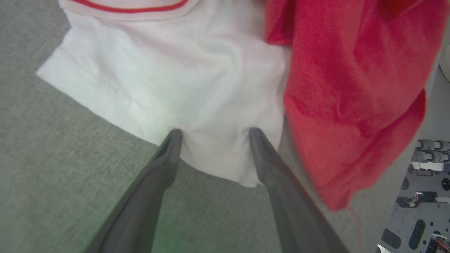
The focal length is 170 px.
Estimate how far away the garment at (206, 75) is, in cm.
9.5
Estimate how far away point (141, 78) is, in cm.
8.8
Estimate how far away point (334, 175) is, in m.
0.100
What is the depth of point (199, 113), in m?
0.091
